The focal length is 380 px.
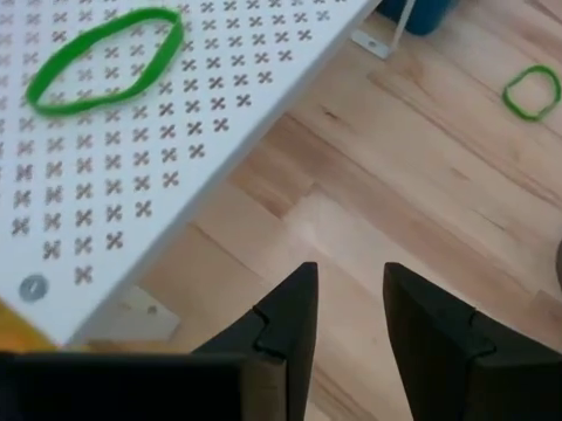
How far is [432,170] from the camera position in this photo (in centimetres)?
31.7

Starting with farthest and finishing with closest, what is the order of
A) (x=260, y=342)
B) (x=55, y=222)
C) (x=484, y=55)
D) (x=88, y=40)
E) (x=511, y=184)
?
(x=484, y=55), (x=511, y=184), (x=88, y=40), (x=55, y=222), (x=260, y=342)

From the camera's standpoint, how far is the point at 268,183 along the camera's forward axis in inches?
12.20

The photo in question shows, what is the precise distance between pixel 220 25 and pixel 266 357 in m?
0.176

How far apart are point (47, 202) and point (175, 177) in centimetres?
5.0

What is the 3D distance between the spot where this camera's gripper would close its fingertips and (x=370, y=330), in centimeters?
18.5

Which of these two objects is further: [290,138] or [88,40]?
[290,138]

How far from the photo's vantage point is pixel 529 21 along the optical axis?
376 millimetres

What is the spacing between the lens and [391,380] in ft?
0.860

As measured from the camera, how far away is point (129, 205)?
0.158 meters

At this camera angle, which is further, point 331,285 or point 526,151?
point 526,151

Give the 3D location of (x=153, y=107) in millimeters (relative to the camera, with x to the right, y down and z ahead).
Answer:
(-55, -46, 173)

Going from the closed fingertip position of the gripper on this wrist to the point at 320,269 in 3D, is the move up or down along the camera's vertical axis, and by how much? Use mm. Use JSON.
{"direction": "down", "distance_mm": 26}

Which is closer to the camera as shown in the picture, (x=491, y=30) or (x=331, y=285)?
(x=331, y=285)

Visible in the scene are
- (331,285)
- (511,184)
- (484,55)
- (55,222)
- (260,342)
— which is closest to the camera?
(260,342)

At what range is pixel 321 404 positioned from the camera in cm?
25.7

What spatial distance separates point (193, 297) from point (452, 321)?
237 millimetres

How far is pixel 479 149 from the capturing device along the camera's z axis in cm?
32.5

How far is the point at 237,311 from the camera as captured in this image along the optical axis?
27.7 centimetres

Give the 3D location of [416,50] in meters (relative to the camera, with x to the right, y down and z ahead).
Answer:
(0.131, -0.155, 0.359)

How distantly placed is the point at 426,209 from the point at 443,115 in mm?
96

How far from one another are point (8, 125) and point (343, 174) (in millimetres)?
220

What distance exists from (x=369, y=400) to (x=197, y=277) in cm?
15.0

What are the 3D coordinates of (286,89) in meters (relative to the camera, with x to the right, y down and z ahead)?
(0.003, -0.056, 0.178)

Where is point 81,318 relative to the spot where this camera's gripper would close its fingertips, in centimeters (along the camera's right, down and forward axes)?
(-9.2, 2.0, 3.6)

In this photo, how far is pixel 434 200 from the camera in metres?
0.308

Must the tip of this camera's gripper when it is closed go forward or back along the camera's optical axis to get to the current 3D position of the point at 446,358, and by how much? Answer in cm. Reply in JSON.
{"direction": "back", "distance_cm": 4.4}
